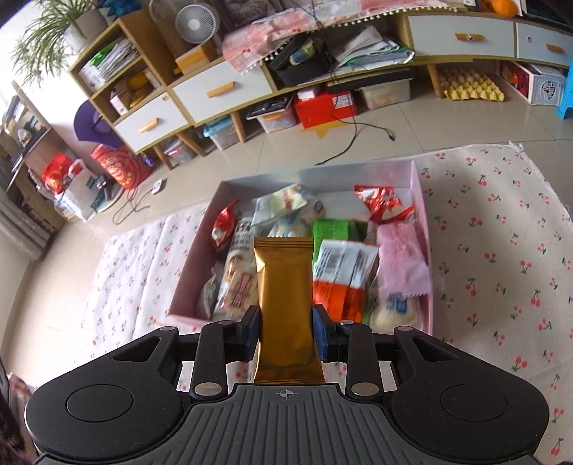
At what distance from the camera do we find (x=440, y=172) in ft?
0.937

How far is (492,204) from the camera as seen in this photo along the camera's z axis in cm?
23.6

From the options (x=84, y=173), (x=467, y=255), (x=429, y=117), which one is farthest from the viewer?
(x=84, y=173)

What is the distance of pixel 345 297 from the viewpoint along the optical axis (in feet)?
0.630

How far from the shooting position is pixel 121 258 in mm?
432

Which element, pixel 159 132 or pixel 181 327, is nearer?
pixel 181 327

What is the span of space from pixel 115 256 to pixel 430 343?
532mm

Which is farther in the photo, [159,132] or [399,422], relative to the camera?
[159,132]

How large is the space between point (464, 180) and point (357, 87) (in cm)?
75.8

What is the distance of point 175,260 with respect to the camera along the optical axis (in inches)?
14.42

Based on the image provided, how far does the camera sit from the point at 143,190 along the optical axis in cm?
127.1

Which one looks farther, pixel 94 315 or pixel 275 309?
pixel 94 315

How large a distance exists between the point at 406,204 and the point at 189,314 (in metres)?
0.273

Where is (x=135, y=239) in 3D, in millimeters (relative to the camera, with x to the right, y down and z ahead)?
(-285, -13, 444)

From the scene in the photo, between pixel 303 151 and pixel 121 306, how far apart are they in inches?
31.12

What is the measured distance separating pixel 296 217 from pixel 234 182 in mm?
117

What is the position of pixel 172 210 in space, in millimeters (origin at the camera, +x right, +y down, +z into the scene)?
(-483, -150, 1048)

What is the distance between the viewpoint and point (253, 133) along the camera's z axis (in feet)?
3.664

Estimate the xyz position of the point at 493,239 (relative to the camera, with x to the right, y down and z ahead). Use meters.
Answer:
(0.214, -0.008, 0.218)

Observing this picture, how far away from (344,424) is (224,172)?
109.5cm

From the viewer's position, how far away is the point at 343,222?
0.242 meters

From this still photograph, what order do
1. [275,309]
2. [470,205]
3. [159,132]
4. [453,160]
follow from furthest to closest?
[159,132], [453,160], [470,205], [275,309]

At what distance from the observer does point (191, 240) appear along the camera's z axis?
37.6 cm
